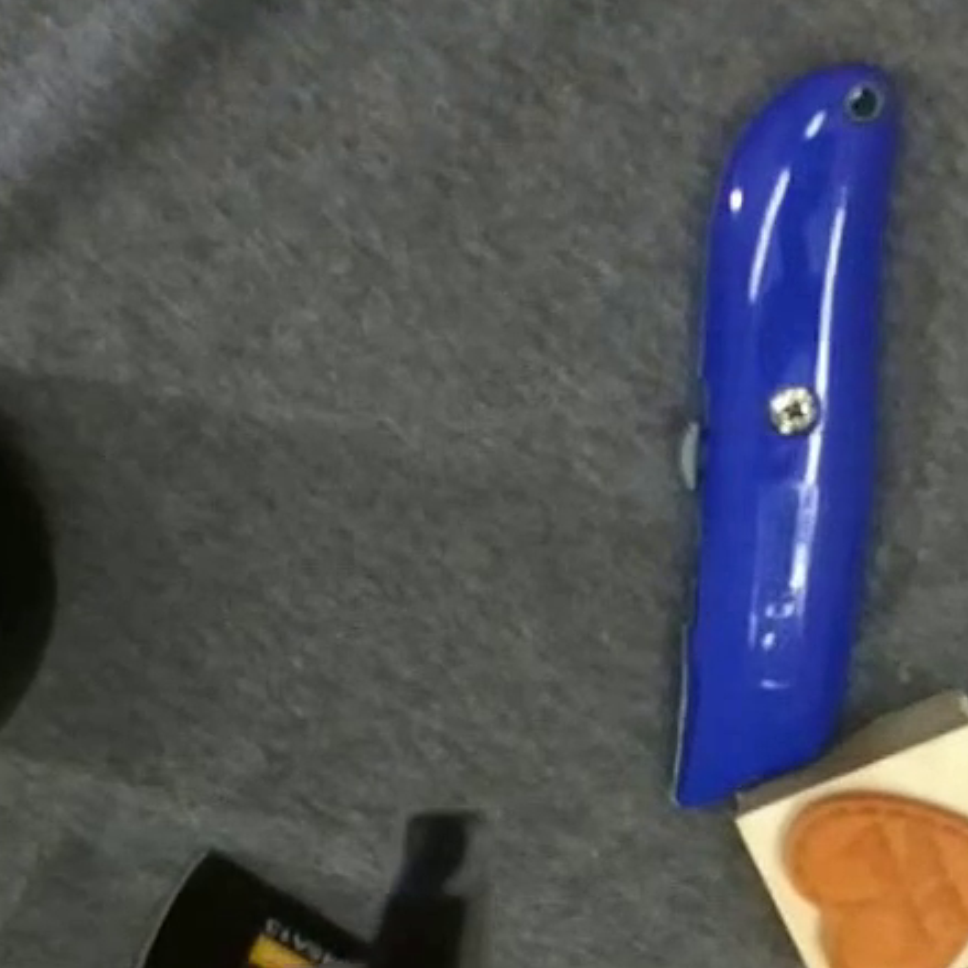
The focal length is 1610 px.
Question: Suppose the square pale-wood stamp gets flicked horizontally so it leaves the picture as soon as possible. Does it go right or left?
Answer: right

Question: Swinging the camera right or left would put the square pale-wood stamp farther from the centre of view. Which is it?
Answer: left

